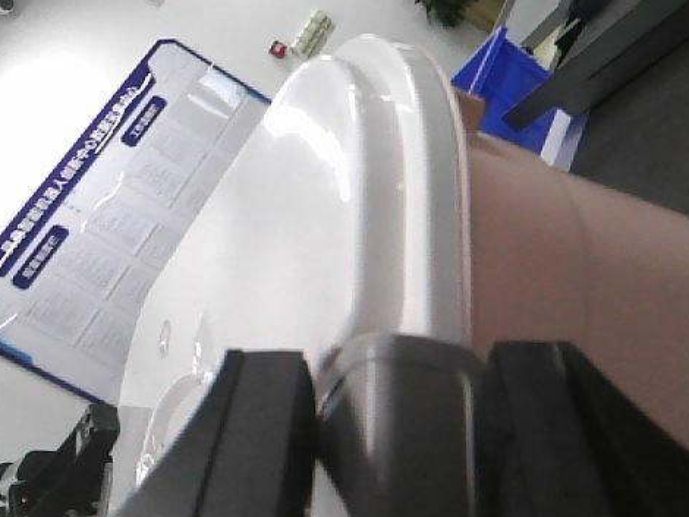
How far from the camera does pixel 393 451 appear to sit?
105 millimetres

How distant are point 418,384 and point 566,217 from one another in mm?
74

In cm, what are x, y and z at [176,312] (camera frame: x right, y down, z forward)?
(-6.5, 2.1, 29.2)

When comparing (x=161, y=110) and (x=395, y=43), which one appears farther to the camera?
(x=161, y=110)

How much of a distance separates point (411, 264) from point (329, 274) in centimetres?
1.9

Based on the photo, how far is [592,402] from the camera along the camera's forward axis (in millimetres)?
92

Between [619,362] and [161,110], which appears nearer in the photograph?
[619,362]

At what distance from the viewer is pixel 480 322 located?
0.138 metres

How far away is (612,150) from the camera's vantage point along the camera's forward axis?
868 mm

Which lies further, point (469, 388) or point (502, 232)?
point (502, 232)

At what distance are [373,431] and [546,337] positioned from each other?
5.6 centimetres

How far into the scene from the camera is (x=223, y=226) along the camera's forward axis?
270 mm

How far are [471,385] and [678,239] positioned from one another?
102 millimetres

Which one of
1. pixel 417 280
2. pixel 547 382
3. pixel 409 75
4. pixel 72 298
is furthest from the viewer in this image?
pixel 72 298

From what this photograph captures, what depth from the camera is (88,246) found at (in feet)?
9.144

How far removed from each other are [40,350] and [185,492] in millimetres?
2841

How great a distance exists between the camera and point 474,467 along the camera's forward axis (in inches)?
4.17

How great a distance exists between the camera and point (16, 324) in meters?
2.693

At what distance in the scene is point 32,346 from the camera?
8.846ft

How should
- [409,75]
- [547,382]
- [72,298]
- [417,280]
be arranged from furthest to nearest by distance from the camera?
[72,298]
[409,75]
[417,280]
[547,382]

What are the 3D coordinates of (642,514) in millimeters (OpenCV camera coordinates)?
(29, 25, 72)

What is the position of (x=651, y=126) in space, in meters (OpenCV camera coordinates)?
(0.349, -0.150, 0.802)

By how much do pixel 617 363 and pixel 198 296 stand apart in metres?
0.157
